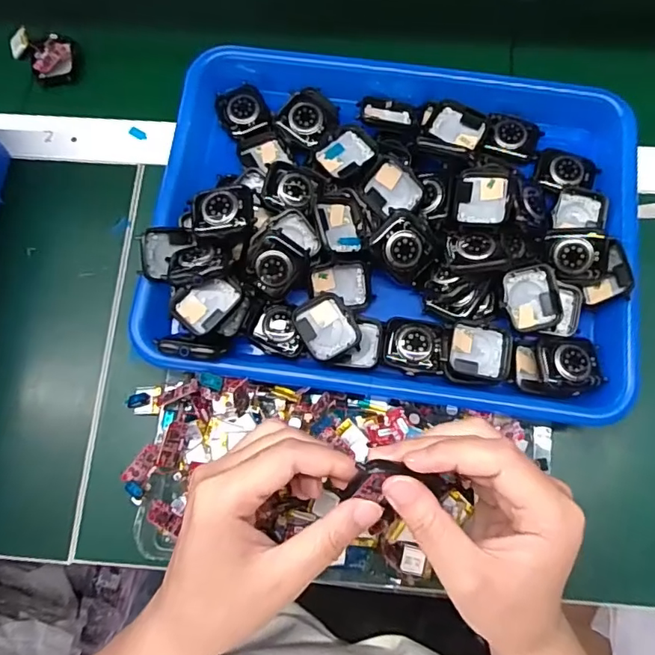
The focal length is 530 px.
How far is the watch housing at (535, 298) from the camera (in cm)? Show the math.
Edge pixels: (533, 265), (533, 331)
Real size ≈ 4.4 cm
Size in the image = 331 − 265 = 66 px
Depth = focal length × real size ÷ size in the image = 530 × 4.4 ÷ 66 = 35.3 cm
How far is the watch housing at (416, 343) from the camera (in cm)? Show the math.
Edge pixels: (384, 346), (442, 346)
Real size ≈ 3.9 cm
Size in the image = 442 − 384 = 58 px
Depth = focal length × real size ÷ size in the image = 530 × 3.9 ÷ 58 = 35.6 cm
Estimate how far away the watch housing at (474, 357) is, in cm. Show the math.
Edge pixels: (446, 352), (511, 352)
Real size ≈ 4.2 cm
Size in the image = 511 − 446 = 65 px
Depth = focal length × real size ÷ size in the image = 530 × 4.2 ÷ 65 = 34.2 cm
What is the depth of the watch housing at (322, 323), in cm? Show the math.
Edge pixels: (311, 299), (342, 355)
Real size ≈ 4.3 cm
Size in the image = √((342 − 311)² + (355 − 299)²) = 64 px
Depth = focal length × real size ÷ size in the image = 530 × 4.3 ÷ 64 = 35.6 cm
